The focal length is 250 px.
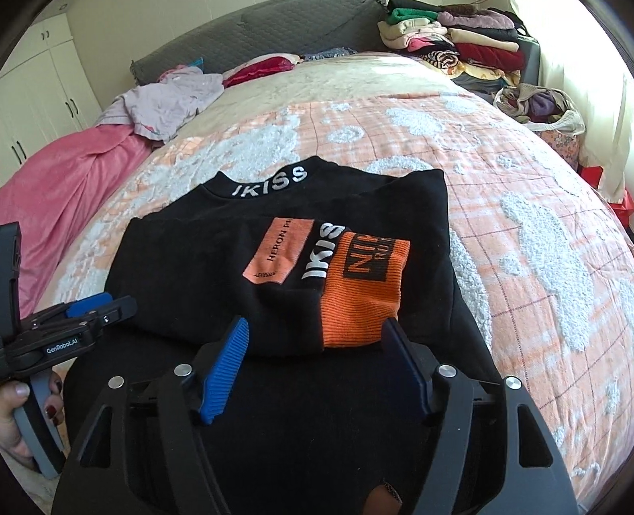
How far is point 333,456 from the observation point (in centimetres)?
10.3

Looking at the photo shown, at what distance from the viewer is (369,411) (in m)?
0.118

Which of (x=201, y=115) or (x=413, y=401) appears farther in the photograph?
(x=201, y=115)

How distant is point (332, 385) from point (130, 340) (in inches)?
7.52

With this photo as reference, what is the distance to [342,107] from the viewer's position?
0.460 meters

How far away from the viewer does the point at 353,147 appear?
1.063 feet

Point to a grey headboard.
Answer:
[277,40]

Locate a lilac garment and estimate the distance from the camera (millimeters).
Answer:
[172, 100], 736 millimeters

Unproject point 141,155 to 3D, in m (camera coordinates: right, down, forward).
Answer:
(-0.571, -0.335, 0.601)

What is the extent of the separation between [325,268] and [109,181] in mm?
745

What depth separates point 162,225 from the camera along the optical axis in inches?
10.02

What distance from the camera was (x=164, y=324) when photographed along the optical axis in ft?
0.545

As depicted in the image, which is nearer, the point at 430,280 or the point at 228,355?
the point at 228,355

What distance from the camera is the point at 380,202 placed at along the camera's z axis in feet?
0.710

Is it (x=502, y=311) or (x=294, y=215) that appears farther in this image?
(x=294, y=215)

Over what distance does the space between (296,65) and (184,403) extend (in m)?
1.634

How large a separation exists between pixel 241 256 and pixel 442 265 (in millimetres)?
156

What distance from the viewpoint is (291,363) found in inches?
5.81

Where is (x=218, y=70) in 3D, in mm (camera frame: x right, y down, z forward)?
(-769, -1470, 1399)

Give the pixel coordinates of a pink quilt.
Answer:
(60, 172)
